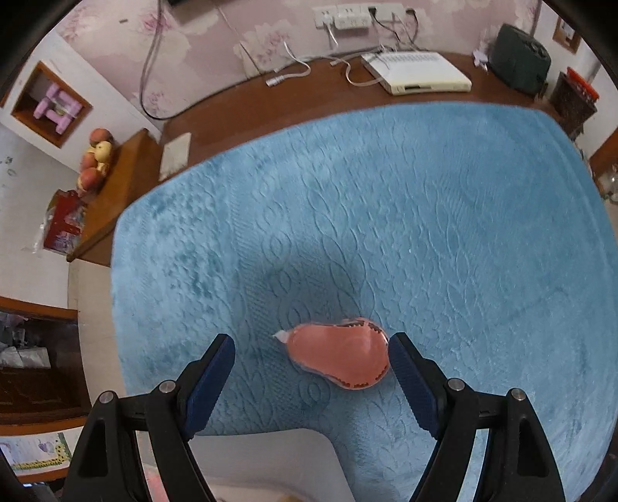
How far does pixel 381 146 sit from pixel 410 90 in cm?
57.6

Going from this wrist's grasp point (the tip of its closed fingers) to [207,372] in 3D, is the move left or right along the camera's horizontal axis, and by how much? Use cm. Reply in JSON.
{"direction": "left", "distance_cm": 4.1}

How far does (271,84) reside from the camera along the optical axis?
0.62m

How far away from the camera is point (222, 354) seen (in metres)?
0.09

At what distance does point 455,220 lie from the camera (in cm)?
15.6

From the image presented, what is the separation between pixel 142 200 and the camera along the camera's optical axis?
8.82 inches

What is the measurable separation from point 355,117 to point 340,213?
106 millimetres

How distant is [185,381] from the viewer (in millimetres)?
70

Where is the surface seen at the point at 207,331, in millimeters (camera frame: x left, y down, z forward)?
(85, 49, 176)

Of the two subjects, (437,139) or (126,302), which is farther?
(126,302)

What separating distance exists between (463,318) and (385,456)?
11.7 cm

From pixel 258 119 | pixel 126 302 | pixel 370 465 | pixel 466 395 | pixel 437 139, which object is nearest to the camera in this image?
pixel 466 395

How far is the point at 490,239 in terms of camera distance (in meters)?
0.15

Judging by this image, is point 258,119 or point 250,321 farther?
point 258,119

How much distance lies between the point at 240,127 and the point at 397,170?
24.91 inches

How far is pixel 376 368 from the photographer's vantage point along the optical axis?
137 millimetres

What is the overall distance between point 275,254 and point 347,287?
0.06 meters

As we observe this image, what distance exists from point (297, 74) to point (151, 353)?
87.7 cm

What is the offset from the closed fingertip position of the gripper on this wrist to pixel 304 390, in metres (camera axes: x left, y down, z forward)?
(0.007, 0.048, 0.025)

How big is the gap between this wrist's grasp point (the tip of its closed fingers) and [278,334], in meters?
0.04

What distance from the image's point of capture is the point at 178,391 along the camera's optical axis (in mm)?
65

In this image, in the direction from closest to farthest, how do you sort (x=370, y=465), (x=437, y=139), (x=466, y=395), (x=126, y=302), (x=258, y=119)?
(x=466, y=395) → (x=370, y=465) → (x=437, y=139) → (x=126, y=302) → (x=258, y=119)

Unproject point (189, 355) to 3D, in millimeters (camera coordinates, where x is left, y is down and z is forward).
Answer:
(105, 72, 175)

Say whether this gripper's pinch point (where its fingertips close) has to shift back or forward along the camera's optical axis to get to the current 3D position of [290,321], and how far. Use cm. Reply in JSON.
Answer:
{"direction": "forward", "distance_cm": 3.7}

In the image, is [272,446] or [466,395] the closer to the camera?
[466,395]

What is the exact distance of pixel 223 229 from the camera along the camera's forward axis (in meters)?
0.19

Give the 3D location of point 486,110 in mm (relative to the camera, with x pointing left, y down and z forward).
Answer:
(-194, -180, 166)
